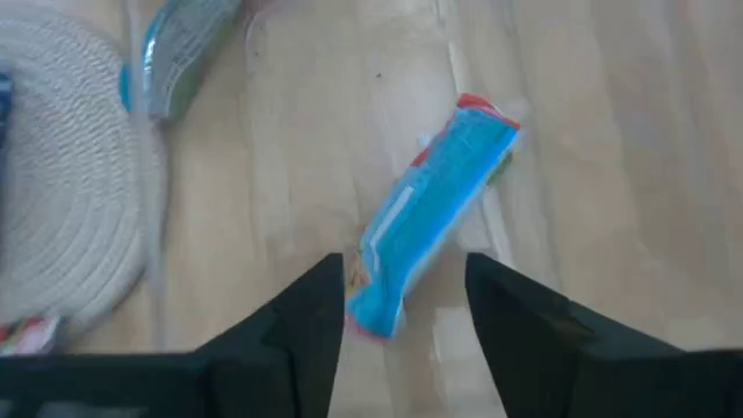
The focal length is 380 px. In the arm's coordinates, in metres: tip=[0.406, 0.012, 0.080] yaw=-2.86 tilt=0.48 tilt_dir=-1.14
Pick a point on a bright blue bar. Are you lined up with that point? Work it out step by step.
Bright blue bar: pixel (432, 211)
Going straight down, the gripper lands at: (405, 267)
Gap right in the image ~ 0.011 m
Gap up in the image ~ 0.025 m
Image right, in the arm's axes = (cos(yaw), sin(yaw)) = (cos(-2.86), sin(-2.86)) = (-0.961, -0.278)
Image up, in the arm's axes = (-sin(yaw), cos(yaw)) = (0.278, -0.961)
Move = gap right * image right + gap up * image up = 0.011 * (-0.961, -0.278) + 0.025 * (0.278, -0.961) = (-0.004, -0.027) m
Goal = tip + move = (0.406, 0.012) + (-0.004, -0.027) = (0.402, -0.015) m
Length of the move = sqrt((-0.004)**2 + (-0.027)**2) = 0.027 m
Lined up (within 0.02 m)? 0.027 >= 0.02, so no
